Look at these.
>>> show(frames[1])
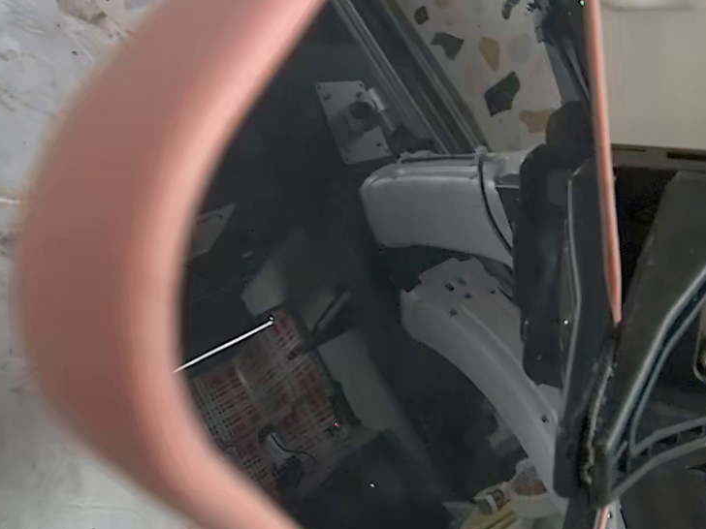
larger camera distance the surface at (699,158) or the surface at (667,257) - The surface at (699,158).
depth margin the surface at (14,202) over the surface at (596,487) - 0.299 m.
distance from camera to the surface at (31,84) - 0.509 m.
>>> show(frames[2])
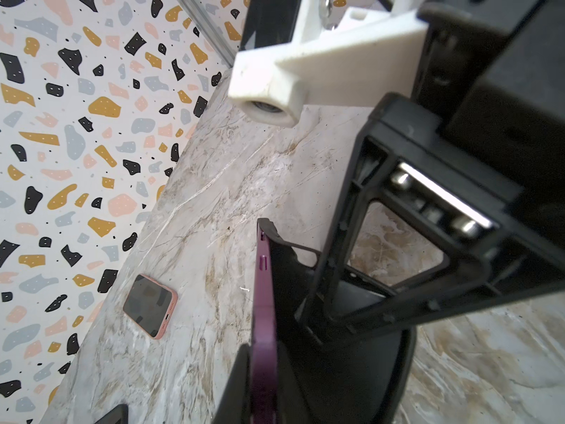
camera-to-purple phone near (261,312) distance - 0.078 m.
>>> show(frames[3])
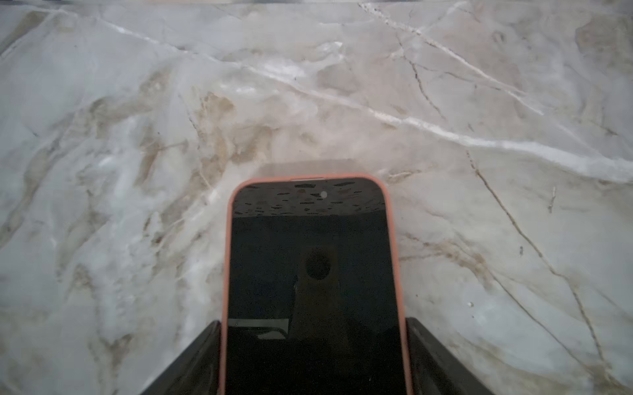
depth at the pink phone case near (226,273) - 0.092 m.
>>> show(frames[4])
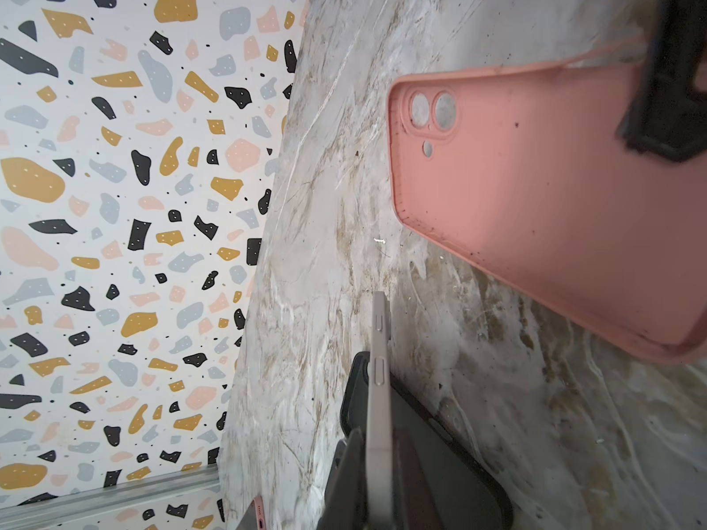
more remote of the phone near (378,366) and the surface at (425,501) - The phone near (378,366).
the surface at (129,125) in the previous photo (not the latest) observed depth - 0.126 m.
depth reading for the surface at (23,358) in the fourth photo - 0.535 m.
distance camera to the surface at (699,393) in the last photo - 0.092 m.
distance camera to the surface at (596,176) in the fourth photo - 0.093 m.
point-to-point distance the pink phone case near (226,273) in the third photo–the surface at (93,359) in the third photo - 0.072 m.
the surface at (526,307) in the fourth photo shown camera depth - 0.146 m.
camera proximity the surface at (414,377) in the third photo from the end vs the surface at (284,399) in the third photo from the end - The surface at (284,399) in the third photo from the end.
